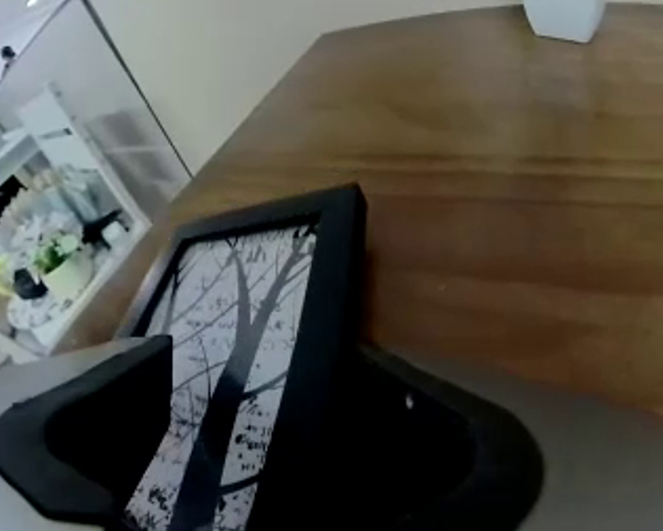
- Of the point at 360,224 and the point at 224,100, which lies nearer to the camera?
- The point at 360,224.
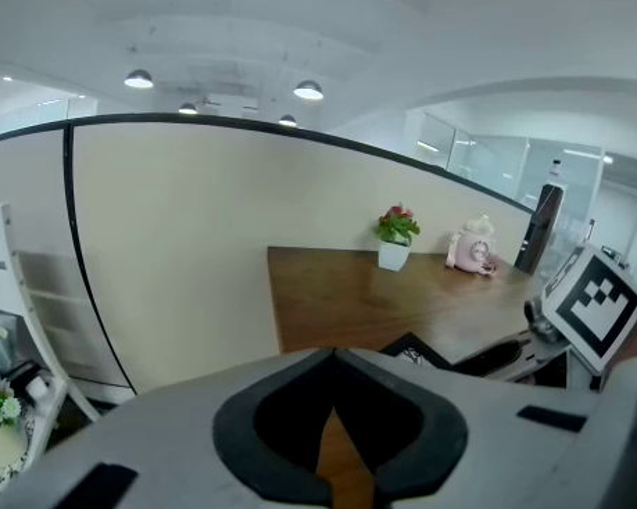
- Of the point at 471,165 and the point at 403,258, which lies nearer to the camera?
- The point at 403,258.
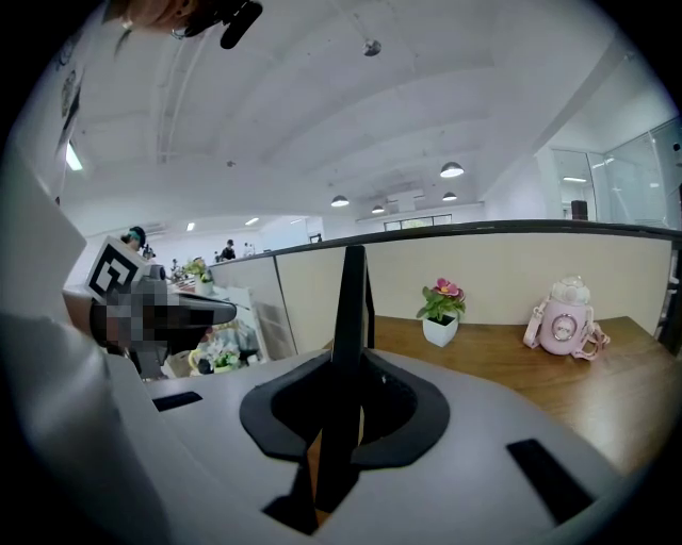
- Of the point at 212,207 and the point at 466,282, which lies nearer to the camera?
- The point at 466,282.
